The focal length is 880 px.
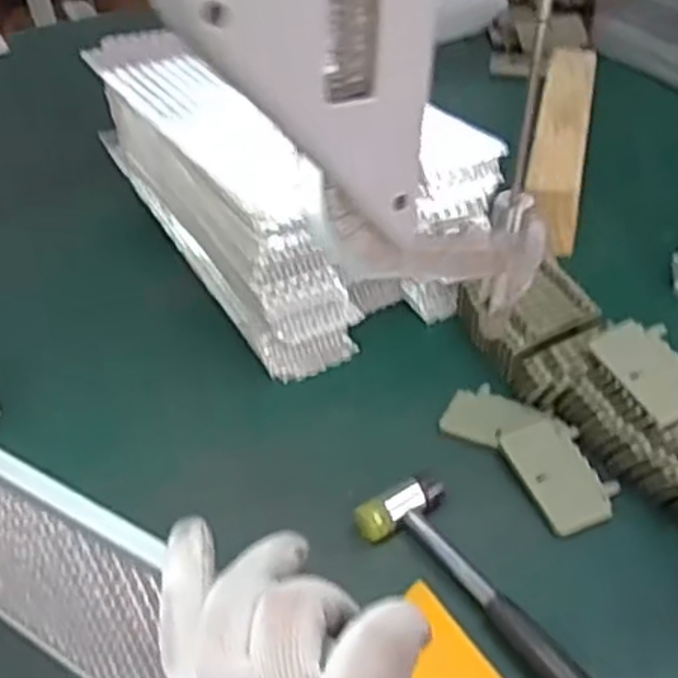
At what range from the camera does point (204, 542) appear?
308mm

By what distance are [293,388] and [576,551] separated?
0.818 ft

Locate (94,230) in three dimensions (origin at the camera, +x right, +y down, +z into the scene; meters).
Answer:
(-0.236, -0.103, 0.897)

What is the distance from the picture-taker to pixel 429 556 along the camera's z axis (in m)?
0.55

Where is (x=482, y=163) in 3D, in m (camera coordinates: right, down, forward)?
(0.108, -0.129, 0.664)

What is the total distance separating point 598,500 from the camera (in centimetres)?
56.5

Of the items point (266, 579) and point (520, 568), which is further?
point (520, 568)

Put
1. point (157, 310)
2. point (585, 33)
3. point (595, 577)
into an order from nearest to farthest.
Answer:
point (595, 577) < point (157, 310) < point (585, 33)

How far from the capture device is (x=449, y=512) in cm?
57.9

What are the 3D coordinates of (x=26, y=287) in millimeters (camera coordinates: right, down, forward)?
(-282, -44, 838)

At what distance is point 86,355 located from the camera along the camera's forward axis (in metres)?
0.75

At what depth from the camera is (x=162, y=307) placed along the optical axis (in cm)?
80.8

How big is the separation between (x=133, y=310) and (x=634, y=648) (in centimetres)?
51.7

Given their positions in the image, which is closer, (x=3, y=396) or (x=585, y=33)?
(x=3, y=396)

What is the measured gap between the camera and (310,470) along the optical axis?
24.26 inches

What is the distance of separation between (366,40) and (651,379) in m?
0.43

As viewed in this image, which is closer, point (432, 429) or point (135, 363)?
point (432, 429)

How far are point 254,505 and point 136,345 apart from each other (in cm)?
22.4

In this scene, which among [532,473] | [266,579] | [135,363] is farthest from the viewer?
[135,363]

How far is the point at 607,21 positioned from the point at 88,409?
772 mm

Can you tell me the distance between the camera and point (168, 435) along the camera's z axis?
642 millimetres

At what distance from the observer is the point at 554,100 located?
854mm

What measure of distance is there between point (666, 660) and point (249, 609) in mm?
308
